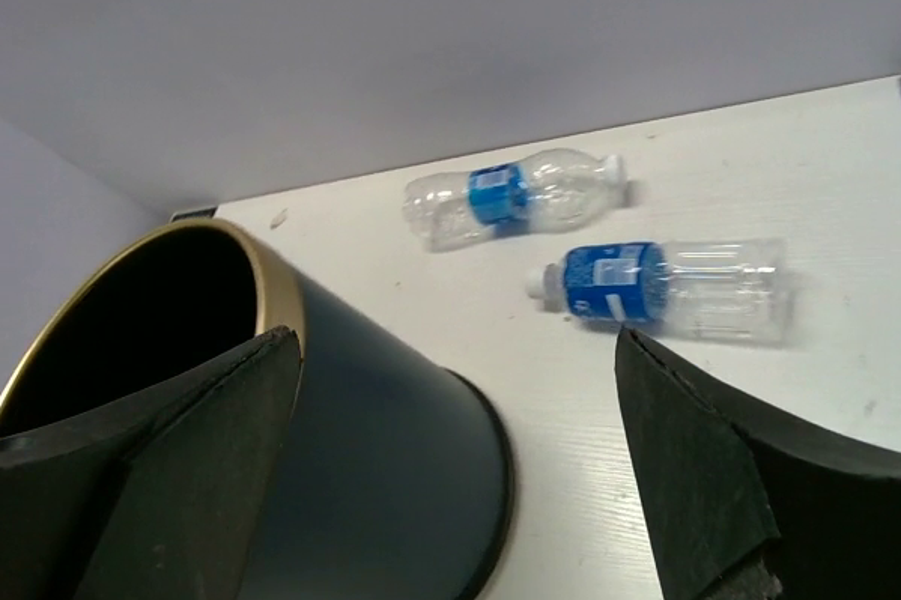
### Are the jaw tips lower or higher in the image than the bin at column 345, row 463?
higher

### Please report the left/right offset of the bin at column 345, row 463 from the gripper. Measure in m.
left 0.066m

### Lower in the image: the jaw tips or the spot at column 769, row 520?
the spot at column 769, row 520

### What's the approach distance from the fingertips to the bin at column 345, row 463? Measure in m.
0.036m

